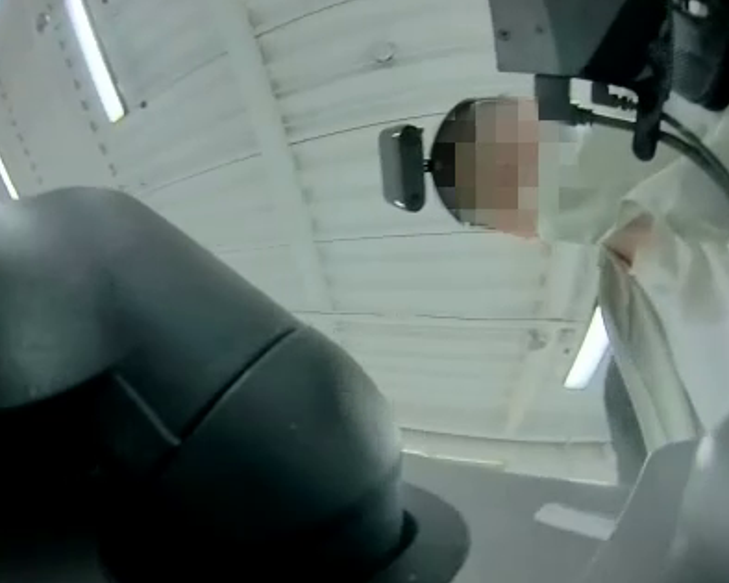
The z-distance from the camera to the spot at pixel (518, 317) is 205.0 centimeters.
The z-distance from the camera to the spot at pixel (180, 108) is 148.2 centimeters.
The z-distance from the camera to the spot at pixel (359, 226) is 188.6 centimeters.
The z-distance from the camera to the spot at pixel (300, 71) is 134.5 centimeters.
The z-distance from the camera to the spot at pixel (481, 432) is 282.1 centimeters.
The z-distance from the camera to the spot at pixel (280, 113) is 149.8 centimeters.
